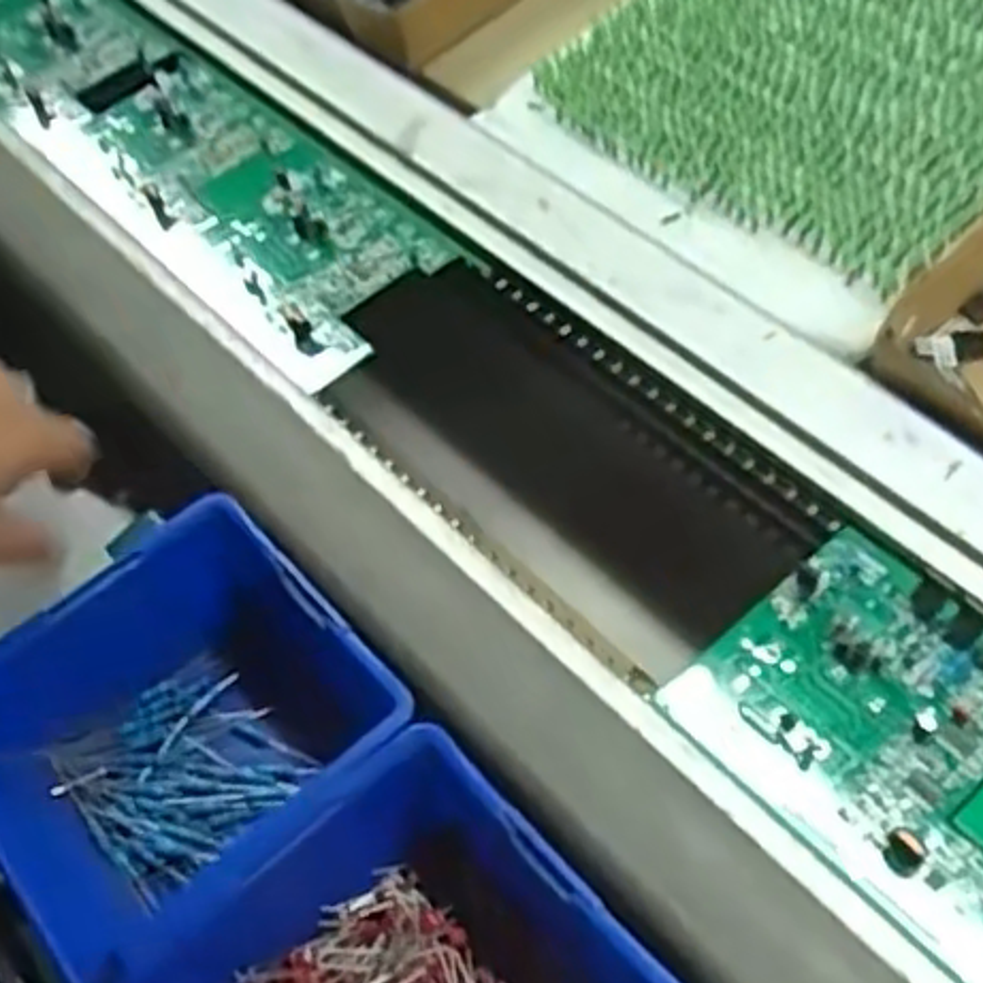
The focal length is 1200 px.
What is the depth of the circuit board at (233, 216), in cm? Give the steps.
Opposite edges: (30, 83), (352, 366)
True size ≈ 19.8 cm
Size in the image = √((352 − 30)² + (366 − 83)²) = 429 px
Depth = focal length × true size / size in the image = 1200 × 19.8 / 429 = 55.4 cm
